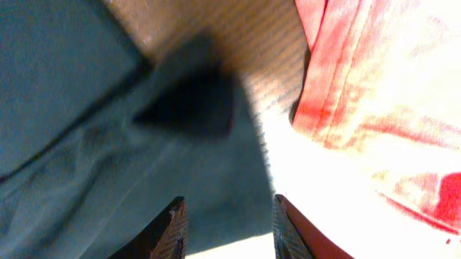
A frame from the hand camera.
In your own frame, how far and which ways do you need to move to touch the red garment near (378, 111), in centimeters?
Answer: 7.3cm to the right; 3.2cm up; 3.5cm forward
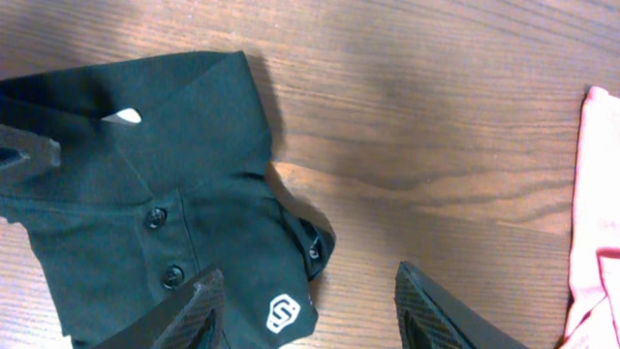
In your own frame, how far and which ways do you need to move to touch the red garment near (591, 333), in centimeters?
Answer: 22.7cm to the right; 15.0cm down; 10.5cm forward
